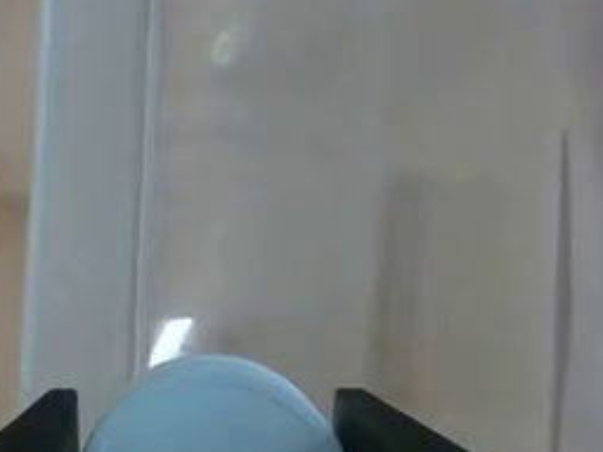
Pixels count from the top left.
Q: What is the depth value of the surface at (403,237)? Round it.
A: 0.20 m
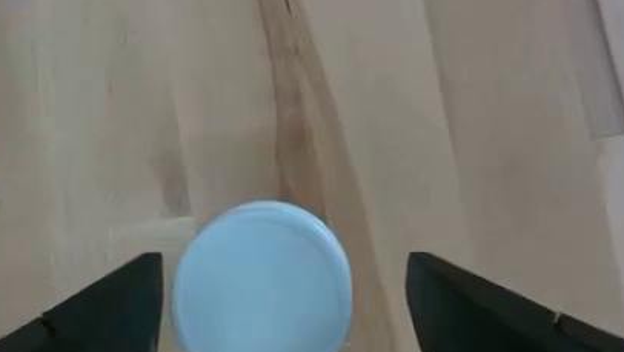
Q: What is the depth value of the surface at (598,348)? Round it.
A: 0.07 m
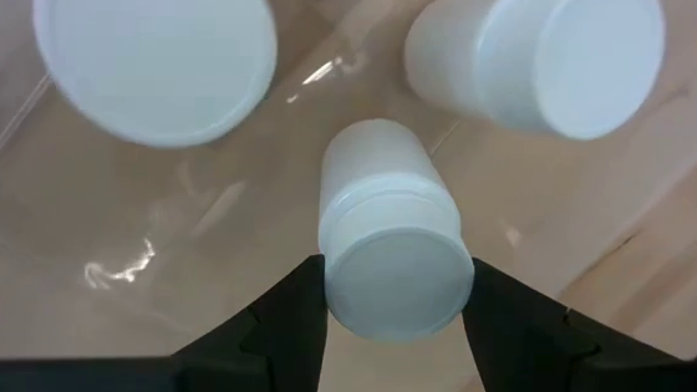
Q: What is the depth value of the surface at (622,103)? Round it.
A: 0.09 m
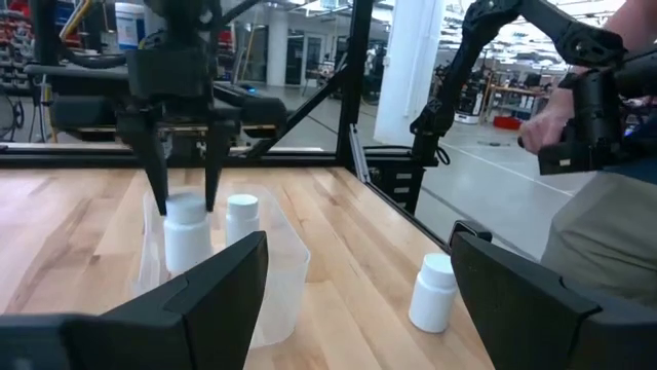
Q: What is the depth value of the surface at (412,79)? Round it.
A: 2.98 m
